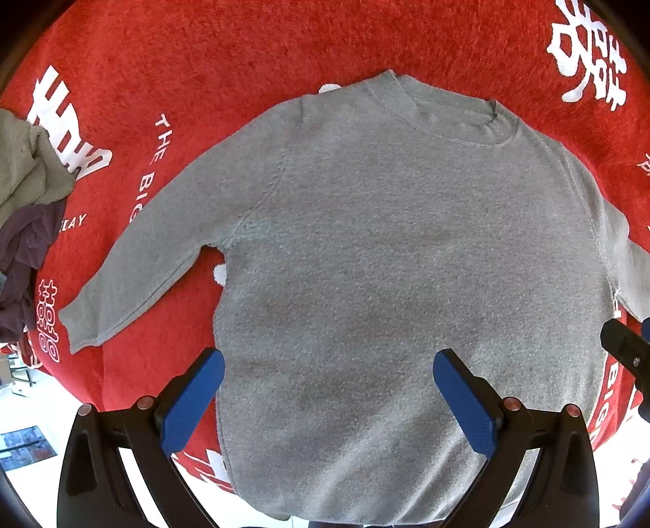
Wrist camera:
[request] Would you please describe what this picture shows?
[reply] A grey long-sleeved sweater is spread out on a red cloth with white writing, with black gripper fingers with blue pads in front of it and some dark, crumpled fabric off to the left.
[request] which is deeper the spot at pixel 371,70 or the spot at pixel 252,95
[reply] the spot at pixel 252,95
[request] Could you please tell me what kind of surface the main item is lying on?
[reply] It is lying on a red cloth printed with white characters and lettering.
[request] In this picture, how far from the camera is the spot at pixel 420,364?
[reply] 17.7 centimetres
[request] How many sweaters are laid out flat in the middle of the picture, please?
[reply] Just one.
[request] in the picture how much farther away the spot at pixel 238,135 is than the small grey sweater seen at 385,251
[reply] 3.7 centimetres
